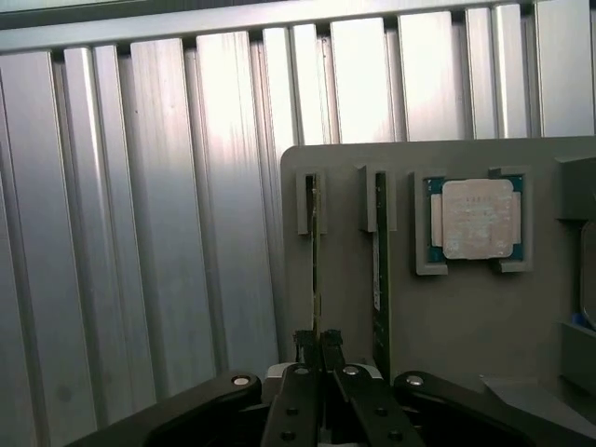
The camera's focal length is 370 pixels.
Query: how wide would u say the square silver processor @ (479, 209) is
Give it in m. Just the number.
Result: 0.039
